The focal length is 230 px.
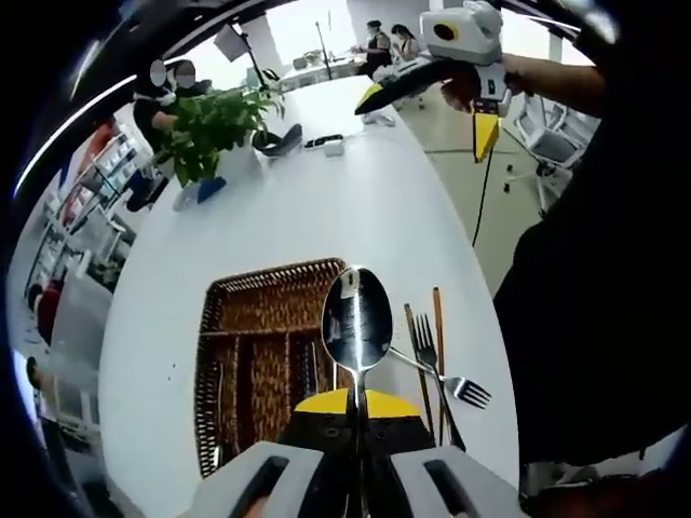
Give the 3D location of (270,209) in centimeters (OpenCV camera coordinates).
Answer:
(-19.8, -15.7, 47.3)

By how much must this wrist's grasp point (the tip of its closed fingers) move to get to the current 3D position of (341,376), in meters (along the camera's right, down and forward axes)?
(-0.019, 0.077, 0.155)

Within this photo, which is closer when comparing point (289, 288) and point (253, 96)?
point (289, 288)

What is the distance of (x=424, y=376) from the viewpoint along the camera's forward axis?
0.878ft

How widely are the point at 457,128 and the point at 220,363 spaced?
251.8 centimetres

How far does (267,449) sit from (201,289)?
0.46 meters

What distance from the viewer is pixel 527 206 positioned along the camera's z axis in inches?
47.04

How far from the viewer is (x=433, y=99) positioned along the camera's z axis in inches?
88.78

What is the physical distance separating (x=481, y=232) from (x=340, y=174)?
1017 millimetres

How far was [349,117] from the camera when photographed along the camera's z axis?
0.68 meters

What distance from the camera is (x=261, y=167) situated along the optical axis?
1.938 feet

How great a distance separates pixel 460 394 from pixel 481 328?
97 mm

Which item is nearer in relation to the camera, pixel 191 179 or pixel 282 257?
pixel 282 257

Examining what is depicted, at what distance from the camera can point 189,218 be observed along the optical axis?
550mm

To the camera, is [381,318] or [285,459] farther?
[381,318]

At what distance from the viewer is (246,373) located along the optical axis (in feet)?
0.93

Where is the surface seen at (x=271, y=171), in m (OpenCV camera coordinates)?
(-0.247, -0.309, 0.565)

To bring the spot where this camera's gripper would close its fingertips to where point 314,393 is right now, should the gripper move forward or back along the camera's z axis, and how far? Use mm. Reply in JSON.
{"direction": "forward", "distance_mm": 147}

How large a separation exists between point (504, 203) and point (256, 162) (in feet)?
4.79

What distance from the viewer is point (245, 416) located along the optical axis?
0.822ft

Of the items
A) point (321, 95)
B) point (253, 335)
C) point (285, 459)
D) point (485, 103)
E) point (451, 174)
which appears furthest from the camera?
point (451, 174)

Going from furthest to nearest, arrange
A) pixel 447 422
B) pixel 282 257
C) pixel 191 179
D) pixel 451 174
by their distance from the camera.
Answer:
pixel 451 174 > pixel 191 179 > pixel 282 257 > pixel 447 422

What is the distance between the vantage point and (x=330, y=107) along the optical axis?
2.557 ft

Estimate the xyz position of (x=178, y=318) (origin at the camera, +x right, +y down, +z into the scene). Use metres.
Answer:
(-0.389, 0.086, 0.375)

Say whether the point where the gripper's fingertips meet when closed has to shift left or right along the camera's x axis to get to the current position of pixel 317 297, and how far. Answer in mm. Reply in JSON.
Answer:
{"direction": "left", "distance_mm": 58}

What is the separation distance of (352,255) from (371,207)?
0.375ft

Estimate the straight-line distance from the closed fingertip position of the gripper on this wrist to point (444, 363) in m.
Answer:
0.20
